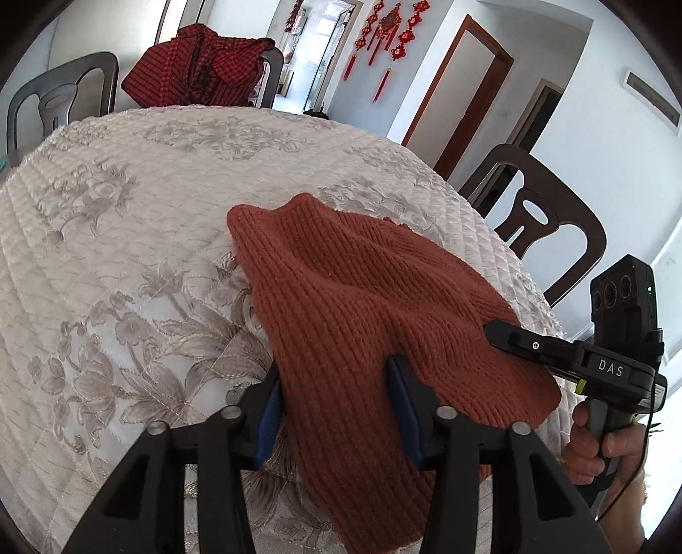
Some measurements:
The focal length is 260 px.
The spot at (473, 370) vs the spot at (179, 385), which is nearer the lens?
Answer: Should be the spot at (179, 385).
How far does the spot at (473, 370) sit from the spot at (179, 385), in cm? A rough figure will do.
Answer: About 15 centimetres, straight-line.
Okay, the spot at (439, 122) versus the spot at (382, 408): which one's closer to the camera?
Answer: The spot at (382, 408) is nearer.
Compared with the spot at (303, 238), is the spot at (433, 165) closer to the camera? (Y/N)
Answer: N
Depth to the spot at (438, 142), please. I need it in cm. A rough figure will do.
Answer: 237 centimetres from the camera.
